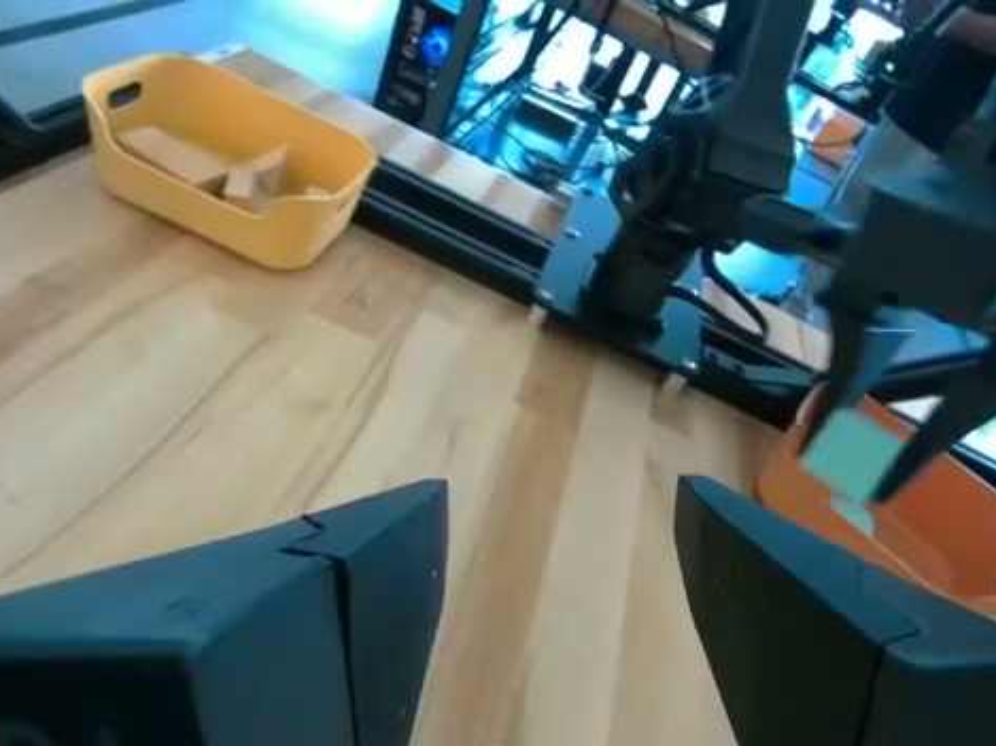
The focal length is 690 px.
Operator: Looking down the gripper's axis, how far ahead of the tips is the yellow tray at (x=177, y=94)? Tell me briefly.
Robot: 38.0 cm in the pointing direction.
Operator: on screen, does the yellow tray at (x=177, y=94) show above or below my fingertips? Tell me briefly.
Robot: The yellow tray at (x=177, y=94) appears above the fingertips in the photo.
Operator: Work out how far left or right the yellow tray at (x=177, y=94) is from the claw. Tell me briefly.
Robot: Just about 21.8 cm left.
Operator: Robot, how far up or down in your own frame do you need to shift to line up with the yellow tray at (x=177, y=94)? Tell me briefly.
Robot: 8.4 cm up in the wrist view.
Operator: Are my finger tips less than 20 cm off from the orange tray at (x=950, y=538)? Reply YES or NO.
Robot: NO
